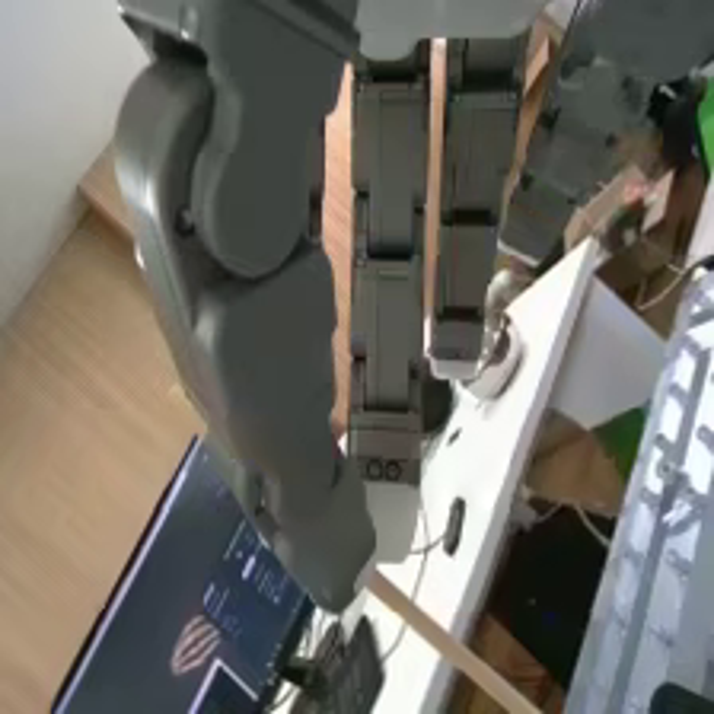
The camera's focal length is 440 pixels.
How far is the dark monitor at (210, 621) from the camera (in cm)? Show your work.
Real size ≈ 33.0 cm
Edge pixels: (121, 574), (285, 661)
Size in the image = √((285 − 121)² + (661 − 574)²) = 186 px
Distance = focal length × real size / size in the image = 440 × 33.0 / 186 = 78.1 cm
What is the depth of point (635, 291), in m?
1.989
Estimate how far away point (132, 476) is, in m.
2.429
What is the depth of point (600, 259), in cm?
191.1
